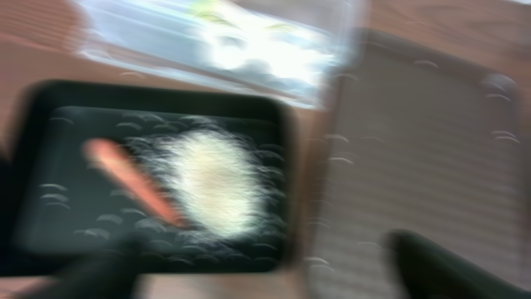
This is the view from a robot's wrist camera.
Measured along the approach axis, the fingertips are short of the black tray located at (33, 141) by 17.7 cm.
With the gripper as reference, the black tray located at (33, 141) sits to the left.
